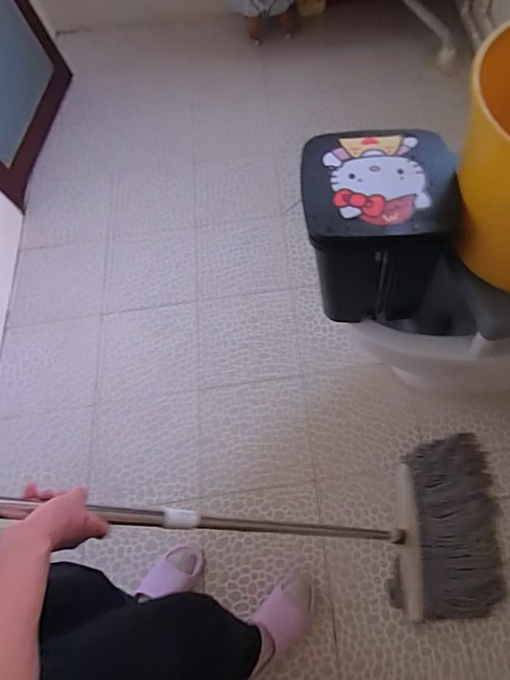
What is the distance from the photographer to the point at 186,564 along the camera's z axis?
1.153 m

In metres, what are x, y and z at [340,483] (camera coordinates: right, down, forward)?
(0.244, 0.389, 1.162)

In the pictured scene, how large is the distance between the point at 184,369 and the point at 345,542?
2.222 ft

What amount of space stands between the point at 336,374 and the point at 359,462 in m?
0.268

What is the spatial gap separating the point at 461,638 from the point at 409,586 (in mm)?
165

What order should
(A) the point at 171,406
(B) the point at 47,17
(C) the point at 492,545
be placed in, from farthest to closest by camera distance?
(B) the point at 47,17, (A) the point at 171,406, (C) the point at 492,545

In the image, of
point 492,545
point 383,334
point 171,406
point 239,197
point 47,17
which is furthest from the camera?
point 47,17

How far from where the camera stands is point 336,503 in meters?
1.143

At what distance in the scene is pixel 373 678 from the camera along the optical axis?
976mm

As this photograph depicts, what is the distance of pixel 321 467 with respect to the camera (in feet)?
3.912

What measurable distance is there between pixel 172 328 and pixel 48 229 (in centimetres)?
64.7

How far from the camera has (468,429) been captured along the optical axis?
45.17 inches

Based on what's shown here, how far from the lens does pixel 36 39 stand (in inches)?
74.24

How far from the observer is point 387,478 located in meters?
1.135

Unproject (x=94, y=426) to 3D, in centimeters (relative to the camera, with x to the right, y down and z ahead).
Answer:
(-43.4, 25.5, 139.2)

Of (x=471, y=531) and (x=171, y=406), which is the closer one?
(x=471, y=531)

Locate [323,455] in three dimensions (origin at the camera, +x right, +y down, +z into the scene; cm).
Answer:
(20.6, 32.4, 120.4)

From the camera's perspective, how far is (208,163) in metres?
1.811

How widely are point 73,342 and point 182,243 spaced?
47.5cm

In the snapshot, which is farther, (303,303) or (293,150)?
(293,150)

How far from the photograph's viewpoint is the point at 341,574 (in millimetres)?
1066

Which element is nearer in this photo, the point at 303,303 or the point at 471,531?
the point at 471,531

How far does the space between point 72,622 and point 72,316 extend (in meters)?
1.136
